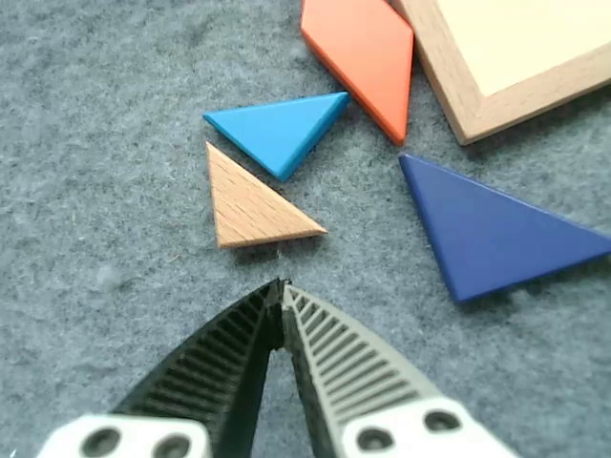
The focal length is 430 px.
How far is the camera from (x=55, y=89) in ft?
0.52

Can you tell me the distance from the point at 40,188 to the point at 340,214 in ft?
0.36

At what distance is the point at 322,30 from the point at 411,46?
2.8cm

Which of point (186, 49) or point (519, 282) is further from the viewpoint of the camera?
point (186, 49)

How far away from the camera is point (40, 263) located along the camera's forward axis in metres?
0.15

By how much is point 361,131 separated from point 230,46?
0.06 metres

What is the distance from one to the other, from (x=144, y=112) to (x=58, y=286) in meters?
0.07

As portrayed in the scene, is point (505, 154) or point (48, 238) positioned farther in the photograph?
point (48, 238)

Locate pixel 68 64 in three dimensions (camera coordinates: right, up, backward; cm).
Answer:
(-8.7, 6.1, -15.9)

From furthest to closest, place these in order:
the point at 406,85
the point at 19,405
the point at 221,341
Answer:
the point at 19,405 → the point at 406,85 → the point at 221,341

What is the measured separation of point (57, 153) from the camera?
156mm

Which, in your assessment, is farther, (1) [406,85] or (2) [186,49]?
(2) [186,49]

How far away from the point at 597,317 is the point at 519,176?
4.6 cm

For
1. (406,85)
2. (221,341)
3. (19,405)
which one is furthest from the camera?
(19,405)

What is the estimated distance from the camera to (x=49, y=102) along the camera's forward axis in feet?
0.52

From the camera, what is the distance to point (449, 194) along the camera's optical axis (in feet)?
0.41

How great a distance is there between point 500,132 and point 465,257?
0.04 m

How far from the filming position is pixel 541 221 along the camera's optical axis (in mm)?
120

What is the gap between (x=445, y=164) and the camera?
135mm

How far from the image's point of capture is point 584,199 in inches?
5.02

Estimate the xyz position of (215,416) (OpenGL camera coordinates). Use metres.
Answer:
(-0.016, -0.034, -0.079)

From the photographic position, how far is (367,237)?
136mm

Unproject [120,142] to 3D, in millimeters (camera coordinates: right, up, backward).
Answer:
(-65, 31, -153)
